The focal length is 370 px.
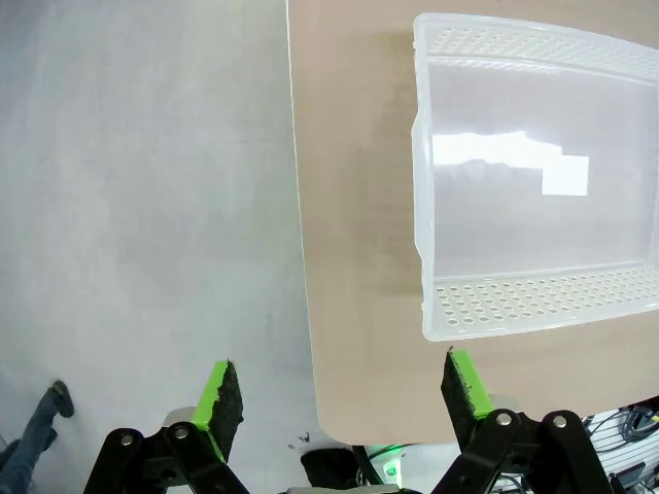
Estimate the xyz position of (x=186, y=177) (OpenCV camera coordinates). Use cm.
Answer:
(-47.6, -25.2, 117.4)

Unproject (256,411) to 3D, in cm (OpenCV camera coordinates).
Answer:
(-30.5, 67.0, 146.3)

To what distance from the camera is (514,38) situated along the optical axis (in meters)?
0.199

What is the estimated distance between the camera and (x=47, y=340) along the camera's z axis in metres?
1.482

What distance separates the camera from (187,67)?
1058mm

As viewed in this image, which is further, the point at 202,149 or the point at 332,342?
the point at 202,149

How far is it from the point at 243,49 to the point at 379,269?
101.8cm

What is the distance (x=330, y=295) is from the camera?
1.068 feet

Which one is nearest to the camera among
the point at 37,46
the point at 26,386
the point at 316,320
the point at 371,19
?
the point at 371,19

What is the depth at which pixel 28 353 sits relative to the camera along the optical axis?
1.540 meters

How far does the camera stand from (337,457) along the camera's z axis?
1.533m

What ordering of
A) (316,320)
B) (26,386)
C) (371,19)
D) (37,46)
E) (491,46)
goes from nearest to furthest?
(491,46), (371,19), (316,320), (37,46), (26,386)

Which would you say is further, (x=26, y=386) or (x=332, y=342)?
(x=26, y=386)

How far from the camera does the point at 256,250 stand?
1.235 metres

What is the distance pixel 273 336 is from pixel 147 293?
0.521 metres

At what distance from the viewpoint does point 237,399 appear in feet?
0.486

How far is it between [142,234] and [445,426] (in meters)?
1.229

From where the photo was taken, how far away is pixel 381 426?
371 mm

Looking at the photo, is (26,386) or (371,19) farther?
(26,386)

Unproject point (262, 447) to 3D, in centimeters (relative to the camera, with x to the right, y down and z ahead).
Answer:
(-30.7, 89.4, 153.8)

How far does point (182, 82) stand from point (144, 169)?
32.8cm

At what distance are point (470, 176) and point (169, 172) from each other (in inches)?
44.38

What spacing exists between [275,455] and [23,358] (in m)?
1.545
